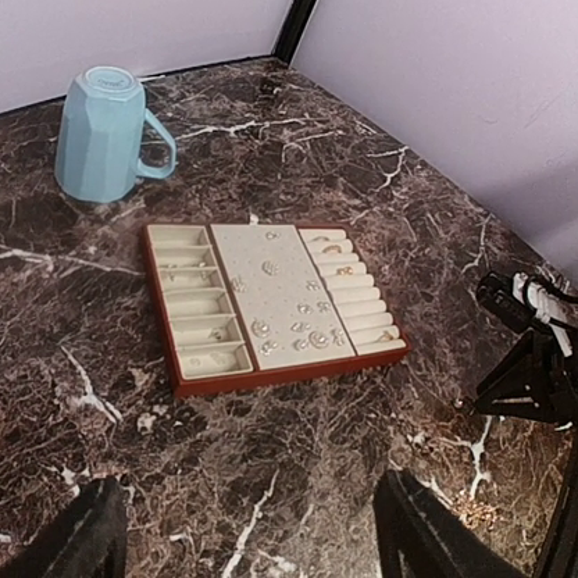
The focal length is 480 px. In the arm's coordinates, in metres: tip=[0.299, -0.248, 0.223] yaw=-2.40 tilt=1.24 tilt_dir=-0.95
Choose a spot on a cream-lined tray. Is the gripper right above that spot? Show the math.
Cream-lined tray: at (263, 306)
Going straight down, the gripper lands: below the picture
Gap right in the picture ≈ 0.073 m
Gap up in the picture ≈ 0.214 m
Picture right, in the arm's axes = (cos(yaw), sin(yaw)) = (cos(-2.40), sin(-2.40)) = (-0.737, -0.675)
Picture up, in the arm's axes = (-sin(yaw), cos(yaw)) = (0.675, -0.737)
Move = gap right × picture right + gap up × picture up = 0.073 × (-0.737, -0.675) + 0.214 × (0.675, -0.737) = (0.091, -0.207) m
Target = tip + move = (0.299, -0.248) + (0.091, -0.207) = (0.390, -0.455) m
Distance to move = √(0.091² + (-0.207)²) = 0.226 m
Lined up (within 0.02 m)? 0.226 ≥ 0.02, so no
